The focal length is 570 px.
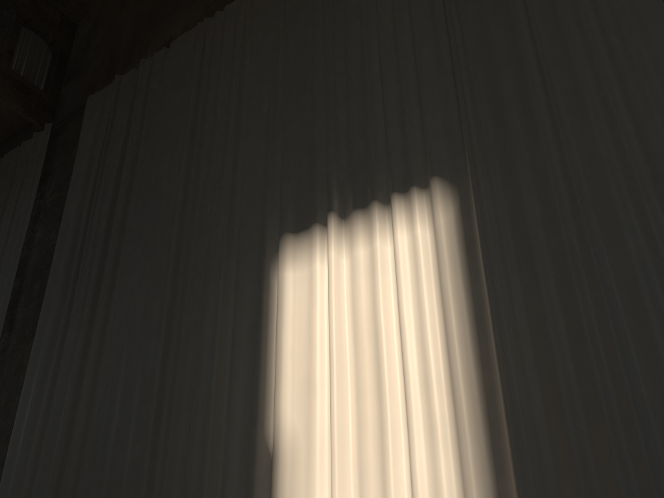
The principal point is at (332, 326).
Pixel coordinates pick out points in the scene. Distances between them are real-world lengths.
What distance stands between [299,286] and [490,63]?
8.48 ft

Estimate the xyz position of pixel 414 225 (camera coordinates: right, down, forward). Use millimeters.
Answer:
(693, -852, 4817)

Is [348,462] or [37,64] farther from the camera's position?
[37,64]

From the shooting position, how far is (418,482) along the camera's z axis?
398 cm

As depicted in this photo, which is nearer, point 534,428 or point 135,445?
point 534,428

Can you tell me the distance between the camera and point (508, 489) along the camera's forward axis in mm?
3693

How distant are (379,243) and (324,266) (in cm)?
60

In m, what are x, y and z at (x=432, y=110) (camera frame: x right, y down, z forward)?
(0.91, -1.95, 5.16)

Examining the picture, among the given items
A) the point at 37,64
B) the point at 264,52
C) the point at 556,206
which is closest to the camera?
the point at 556,206

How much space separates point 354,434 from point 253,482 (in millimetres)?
985

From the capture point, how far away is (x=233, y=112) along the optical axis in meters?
7.00

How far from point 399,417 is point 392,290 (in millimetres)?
1099

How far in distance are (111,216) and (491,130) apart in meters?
5.19

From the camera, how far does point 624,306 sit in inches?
145

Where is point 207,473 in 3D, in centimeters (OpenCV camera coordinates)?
(-111, 131, 507)

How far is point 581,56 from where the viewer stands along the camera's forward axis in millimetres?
4517

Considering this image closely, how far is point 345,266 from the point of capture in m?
5.14

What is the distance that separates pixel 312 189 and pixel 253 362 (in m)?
1.81

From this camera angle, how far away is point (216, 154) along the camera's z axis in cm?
681

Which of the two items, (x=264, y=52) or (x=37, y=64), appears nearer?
(x=264, y=52)

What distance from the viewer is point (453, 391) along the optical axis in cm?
409

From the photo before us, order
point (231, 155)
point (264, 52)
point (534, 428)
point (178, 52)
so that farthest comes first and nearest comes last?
point (178, 52)
point (264, 52)
point (231, 155)
point (534, 428)

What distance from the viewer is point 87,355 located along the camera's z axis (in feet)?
22.6
